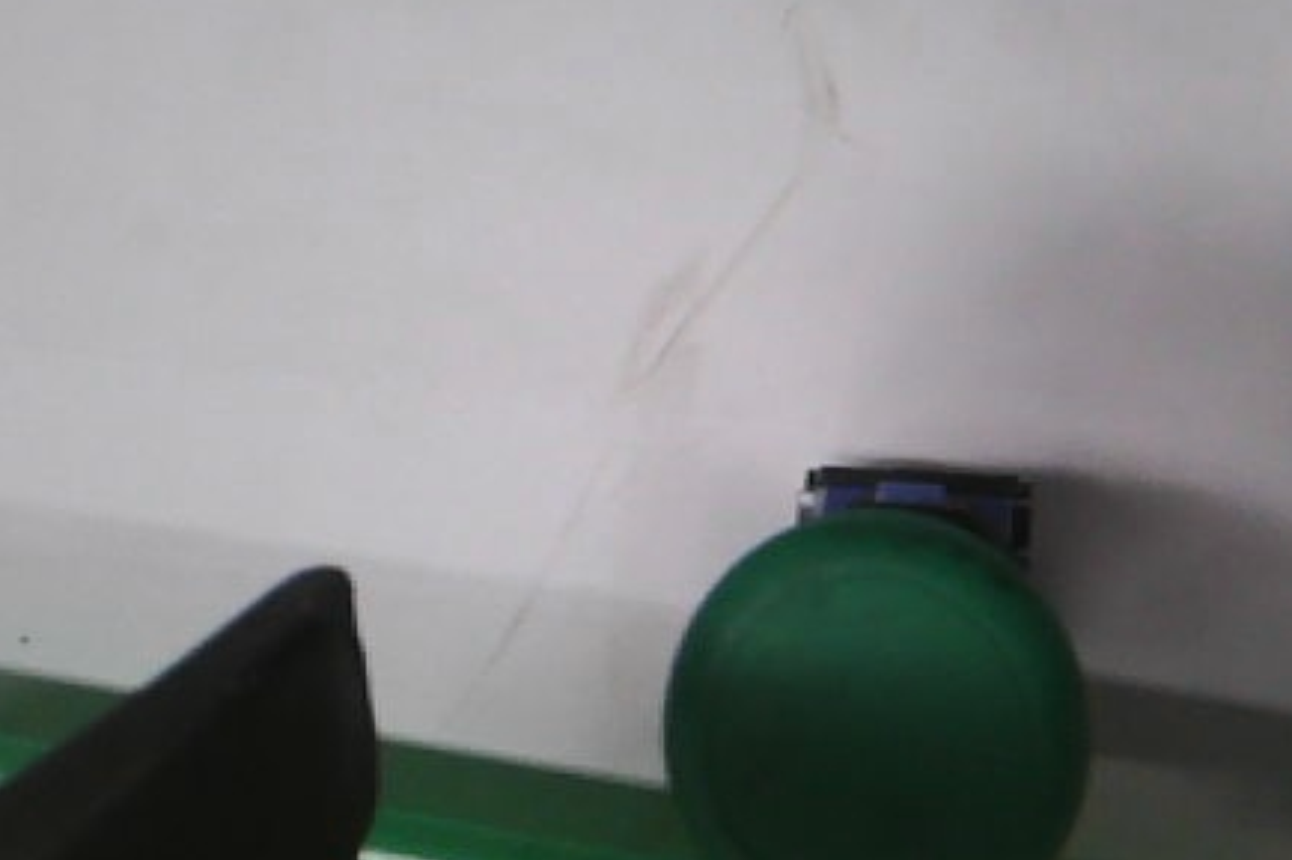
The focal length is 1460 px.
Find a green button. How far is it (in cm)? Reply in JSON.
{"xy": [873, 697], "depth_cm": 13.3}
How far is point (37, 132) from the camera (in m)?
0.229
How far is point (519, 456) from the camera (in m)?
0.216
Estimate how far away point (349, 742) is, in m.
0.108
